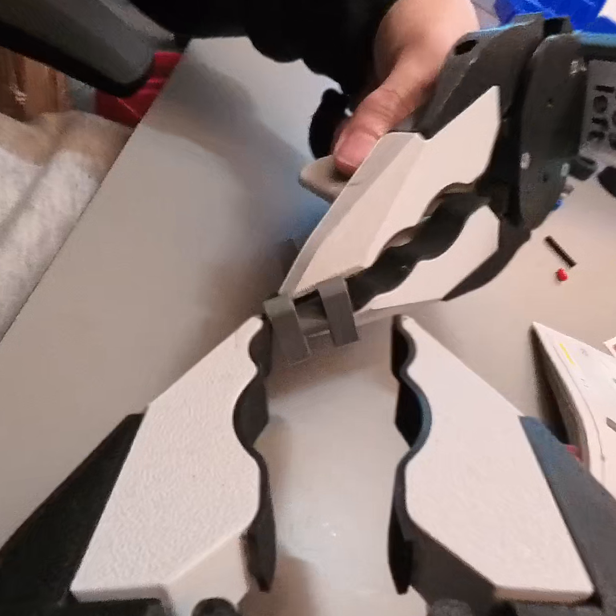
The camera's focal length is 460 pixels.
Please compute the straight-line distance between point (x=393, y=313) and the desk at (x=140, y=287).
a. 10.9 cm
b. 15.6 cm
a
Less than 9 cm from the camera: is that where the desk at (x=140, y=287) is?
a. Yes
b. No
b
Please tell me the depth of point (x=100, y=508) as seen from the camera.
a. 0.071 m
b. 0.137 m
a
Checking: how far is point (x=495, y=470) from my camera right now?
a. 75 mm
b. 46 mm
a
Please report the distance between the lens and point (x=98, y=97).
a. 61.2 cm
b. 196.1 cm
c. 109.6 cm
a
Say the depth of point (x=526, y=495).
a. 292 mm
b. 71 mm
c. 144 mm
b
